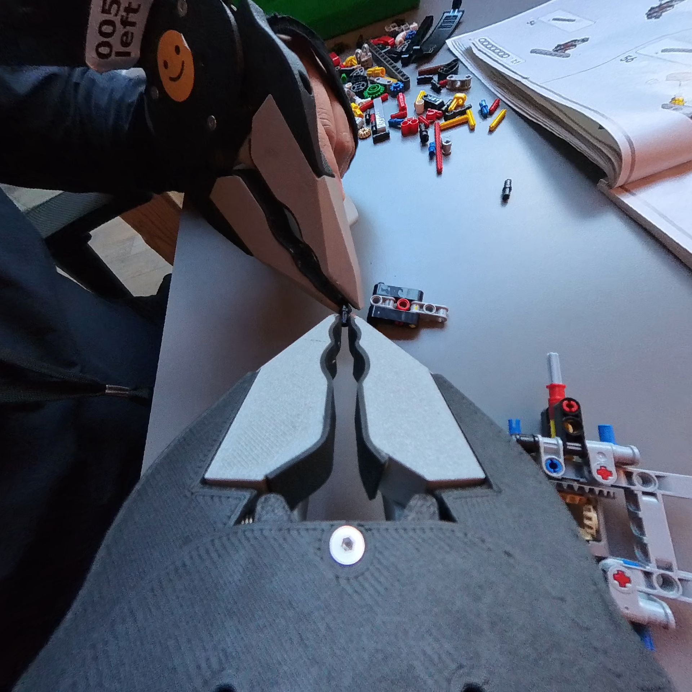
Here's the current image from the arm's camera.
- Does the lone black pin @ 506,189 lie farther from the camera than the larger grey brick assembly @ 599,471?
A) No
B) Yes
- B) Yes
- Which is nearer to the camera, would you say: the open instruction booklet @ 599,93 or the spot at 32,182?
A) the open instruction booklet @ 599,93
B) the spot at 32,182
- A) the open instruction booklet @ 599,93
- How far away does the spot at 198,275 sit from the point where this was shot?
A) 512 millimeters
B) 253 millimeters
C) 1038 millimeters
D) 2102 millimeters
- B) 253 millimeters
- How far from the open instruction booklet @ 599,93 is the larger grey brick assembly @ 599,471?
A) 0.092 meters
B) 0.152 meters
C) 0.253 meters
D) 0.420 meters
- C) 0.253 meters
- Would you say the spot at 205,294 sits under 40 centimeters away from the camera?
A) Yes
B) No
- A) Yes
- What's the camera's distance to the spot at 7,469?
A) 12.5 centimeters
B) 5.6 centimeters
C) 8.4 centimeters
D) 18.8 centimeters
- D) 18.8 centimeters
